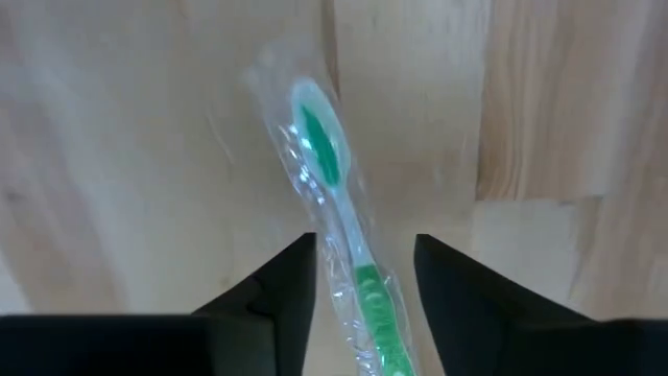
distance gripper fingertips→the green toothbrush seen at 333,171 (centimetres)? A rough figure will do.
It measures 3 cm.
